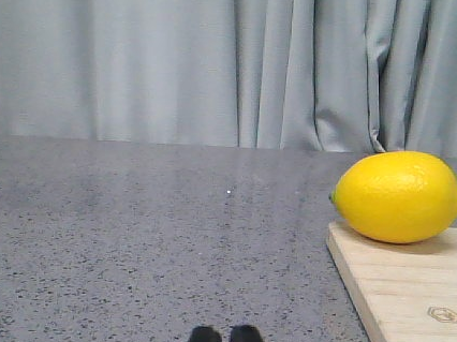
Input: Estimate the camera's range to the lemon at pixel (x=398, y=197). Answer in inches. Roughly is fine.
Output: The depth is 14 inches.
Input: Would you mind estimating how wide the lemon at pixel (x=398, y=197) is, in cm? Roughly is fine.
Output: Around 8 centimeters across.
